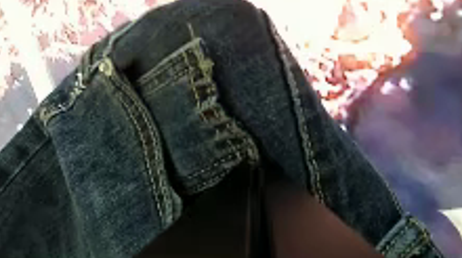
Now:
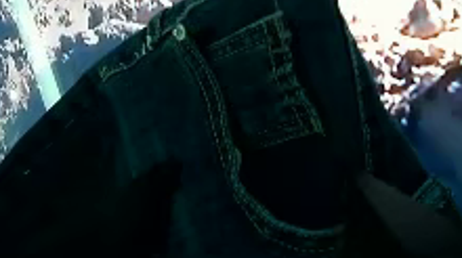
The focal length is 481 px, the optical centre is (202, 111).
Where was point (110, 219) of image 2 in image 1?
on the gripper
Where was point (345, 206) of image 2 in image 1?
on the gripper
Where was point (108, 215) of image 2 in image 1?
on the gripper
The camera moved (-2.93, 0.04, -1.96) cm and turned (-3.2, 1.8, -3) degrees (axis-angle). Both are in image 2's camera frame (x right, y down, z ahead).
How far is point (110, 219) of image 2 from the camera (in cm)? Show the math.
In image 1: it moves with the camera, so can't triangulate
Depth ≈ 11.7 cm
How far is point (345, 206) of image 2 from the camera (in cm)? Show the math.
In image 1: it moves with the camera, so can't triangulate
Depth ≈ 15.3 cm
